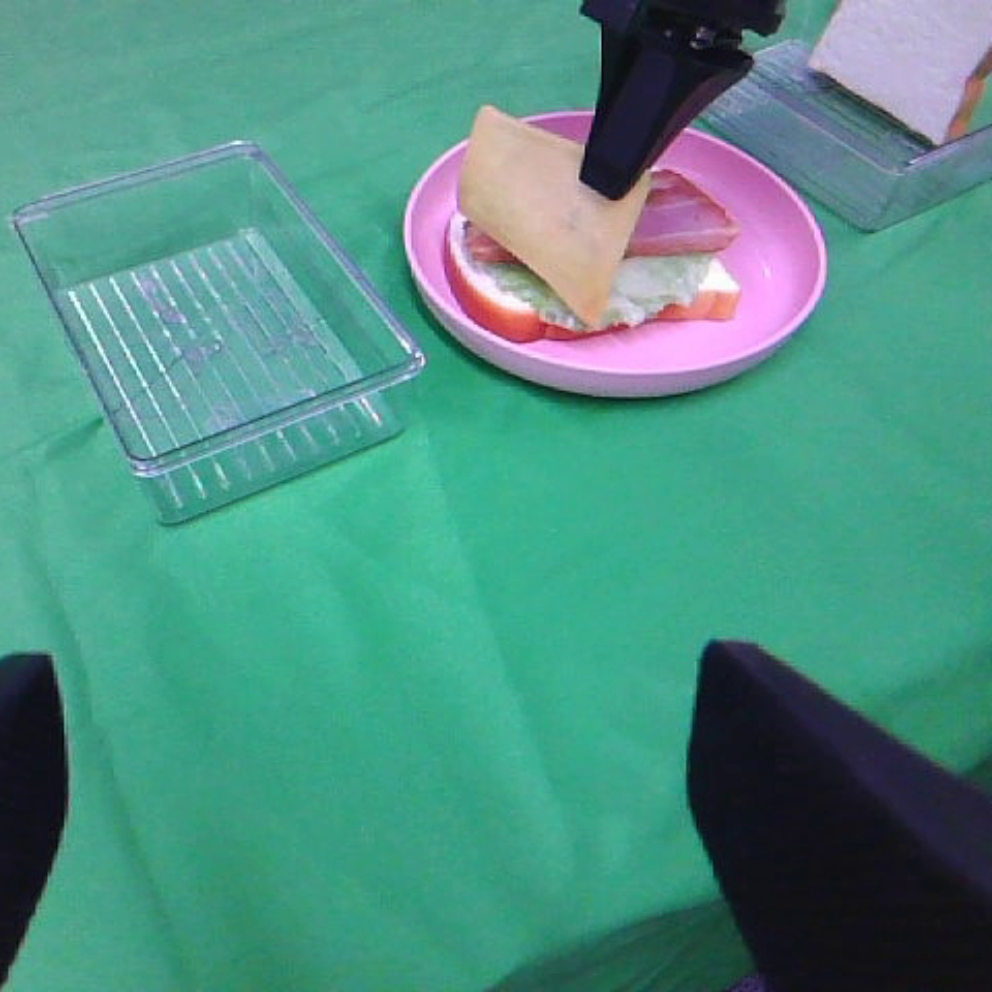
Q1. The white bread slice at pixel (523, 191) - right of the hand or not? Yes or no?
A1. yes

Q2. Estimate the distance from the fingertips to the bacon strip at pixel (683, 222).
A2. 0.448m

Q3. Compute the depth of the white bread slice at pixel (523, 191) in camera coordinates.
A3. 0.483m

